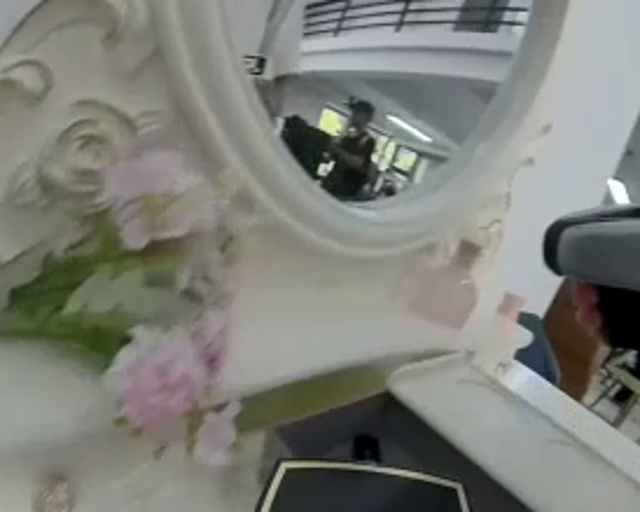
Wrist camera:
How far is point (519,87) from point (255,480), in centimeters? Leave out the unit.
59.1
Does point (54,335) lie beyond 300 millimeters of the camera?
no
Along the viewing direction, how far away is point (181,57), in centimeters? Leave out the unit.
22.1
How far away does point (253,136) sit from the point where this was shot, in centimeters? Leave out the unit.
26.8
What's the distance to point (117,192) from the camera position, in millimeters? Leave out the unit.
170
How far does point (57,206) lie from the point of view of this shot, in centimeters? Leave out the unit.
20.3
